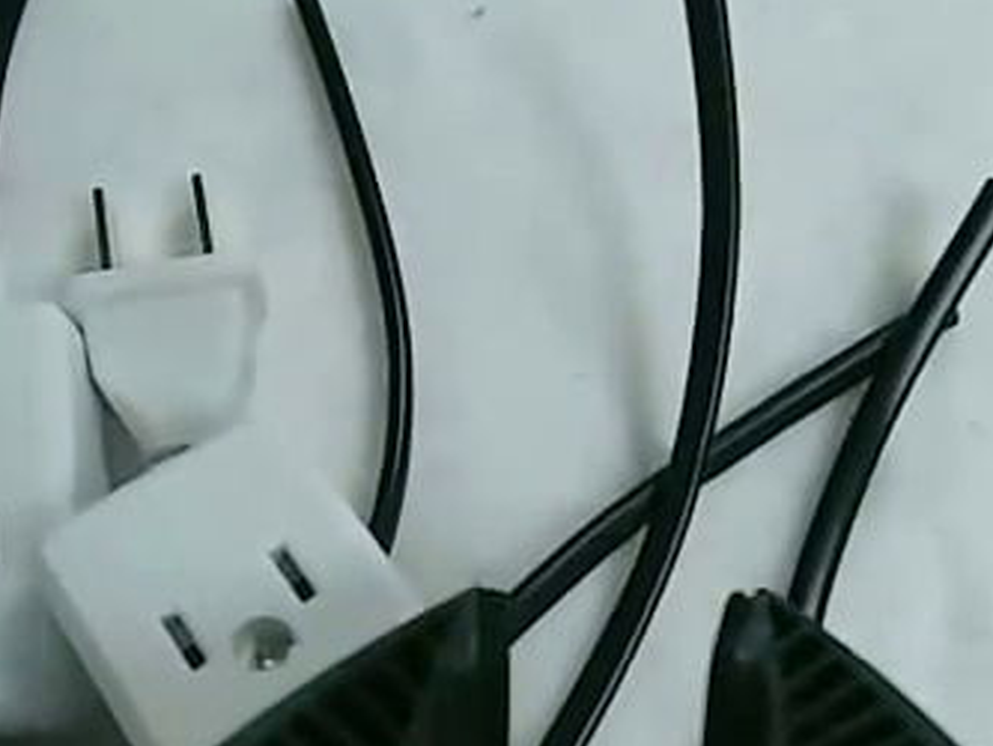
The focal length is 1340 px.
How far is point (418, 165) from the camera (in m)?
0.19
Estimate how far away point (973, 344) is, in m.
0.19
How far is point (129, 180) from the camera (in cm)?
18.5
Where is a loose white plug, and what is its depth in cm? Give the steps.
Location: (174, 332)
Endpoints: (85, 342), (254, 275)
Span in the image = √((254 − 85)² + (342 − 275)²) = 182 px
Real span ≈ 2.2 cm
Depth = focal length × real span / span in the image = 1340 × 2.2 / 182 = 16.2 cm
